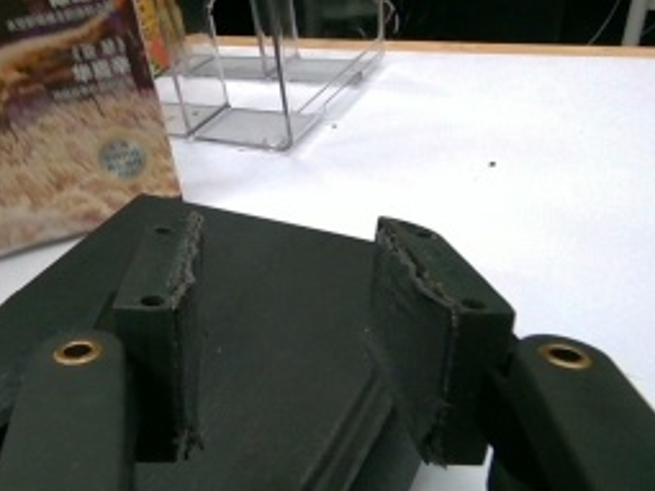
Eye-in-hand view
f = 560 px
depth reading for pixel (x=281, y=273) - 19.1 cm
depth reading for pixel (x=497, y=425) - 7.6 cm
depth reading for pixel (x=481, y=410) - 7.9 cm
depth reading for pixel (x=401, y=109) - 36.9 cm
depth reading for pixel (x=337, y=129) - 35.8 cm
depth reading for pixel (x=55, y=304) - 18.8 cm
